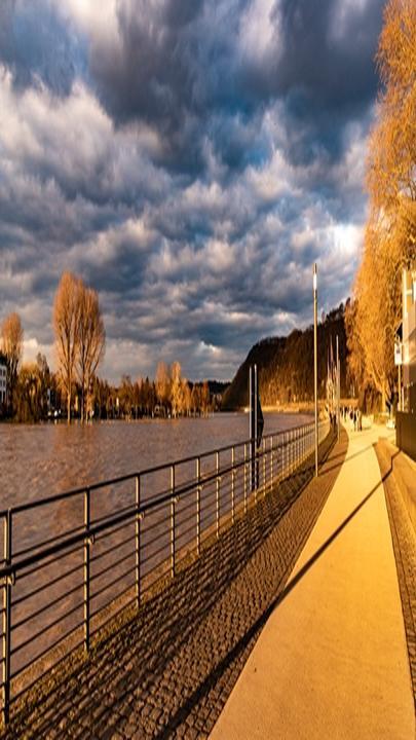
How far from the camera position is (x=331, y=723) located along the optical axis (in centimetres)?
280

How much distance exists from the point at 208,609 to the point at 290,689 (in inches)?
52.7

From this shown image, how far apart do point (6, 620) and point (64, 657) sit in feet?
2.51

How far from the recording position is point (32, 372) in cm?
7006

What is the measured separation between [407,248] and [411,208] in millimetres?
2181

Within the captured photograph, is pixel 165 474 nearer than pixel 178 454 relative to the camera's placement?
Yes

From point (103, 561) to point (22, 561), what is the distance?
4.89m

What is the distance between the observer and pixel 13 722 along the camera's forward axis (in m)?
2.86

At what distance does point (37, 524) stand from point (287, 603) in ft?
22.6

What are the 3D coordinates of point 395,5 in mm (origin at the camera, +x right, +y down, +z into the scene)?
(3605, -6983, 9023)

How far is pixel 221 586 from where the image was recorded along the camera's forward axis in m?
4.89

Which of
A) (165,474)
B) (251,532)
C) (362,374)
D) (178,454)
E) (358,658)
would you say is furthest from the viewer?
(362,374)

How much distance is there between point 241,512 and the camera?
8.55 meters

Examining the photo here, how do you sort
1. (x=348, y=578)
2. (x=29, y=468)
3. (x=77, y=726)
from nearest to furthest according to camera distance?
(x=77, y=726), (x=348, y=578), (x=29, y=468)

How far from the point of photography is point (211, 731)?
2711 millimetres

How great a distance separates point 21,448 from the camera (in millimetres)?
27359

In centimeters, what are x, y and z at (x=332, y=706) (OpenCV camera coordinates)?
(78, 211, 296)

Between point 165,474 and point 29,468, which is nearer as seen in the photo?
point 165,474

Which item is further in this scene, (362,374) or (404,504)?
(362,374)

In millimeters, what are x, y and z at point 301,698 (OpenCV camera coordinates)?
(601, 2110, 3025)

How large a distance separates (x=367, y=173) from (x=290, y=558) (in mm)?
8992

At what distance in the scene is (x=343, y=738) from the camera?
2668 millimetres

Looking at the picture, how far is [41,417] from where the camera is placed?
6800 centimetres
